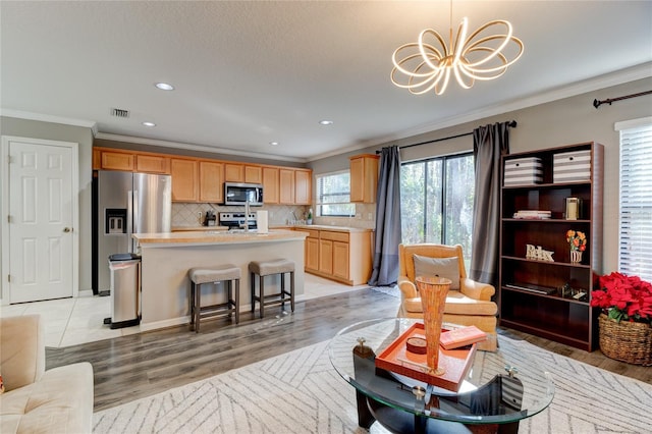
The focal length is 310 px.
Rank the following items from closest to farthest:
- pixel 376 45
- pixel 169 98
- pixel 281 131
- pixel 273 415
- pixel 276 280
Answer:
pixel 273 415
pixel 376 45
pixel 169 98
pixel 276 280
pixel 281 131

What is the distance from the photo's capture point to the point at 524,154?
3418 millimetres

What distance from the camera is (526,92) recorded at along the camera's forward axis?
3311 millimetres

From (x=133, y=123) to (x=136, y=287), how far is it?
2.64m

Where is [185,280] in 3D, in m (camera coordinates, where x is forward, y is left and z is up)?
(3.50, 1.61, -0.73)

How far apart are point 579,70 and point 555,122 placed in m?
0.65

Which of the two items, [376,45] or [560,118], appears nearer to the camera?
[376,45]

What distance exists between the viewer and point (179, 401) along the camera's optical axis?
2035mm

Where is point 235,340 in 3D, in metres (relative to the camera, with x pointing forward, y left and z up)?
(3.01, 0.89, -1.22)

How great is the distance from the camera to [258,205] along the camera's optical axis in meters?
6.51

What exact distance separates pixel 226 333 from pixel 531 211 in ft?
11.6

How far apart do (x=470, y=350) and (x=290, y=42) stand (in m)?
2.45

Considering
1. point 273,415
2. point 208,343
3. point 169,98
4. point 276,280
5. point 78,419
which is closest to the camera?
point 78,419

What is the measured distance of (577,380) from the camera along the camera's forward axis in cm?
234

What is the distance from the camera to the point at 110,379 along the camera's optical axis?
7.55 ft

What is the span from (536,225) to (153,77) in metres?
4.39

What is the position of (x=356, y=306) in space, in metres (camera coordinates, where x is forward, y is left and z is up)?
(4.13, -0.41, -1.21)

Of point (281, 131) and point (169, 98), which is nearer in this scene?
point (169, 98)

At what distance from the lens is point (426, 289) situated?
148 cm

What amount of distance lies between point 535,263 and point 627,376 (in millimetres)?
1321

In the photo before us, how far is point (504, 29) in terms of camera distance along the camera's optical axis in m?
2.22

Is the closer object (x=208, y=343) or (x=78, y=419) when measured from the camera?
(x=78, y=419)

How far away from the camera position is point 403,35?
227 cm
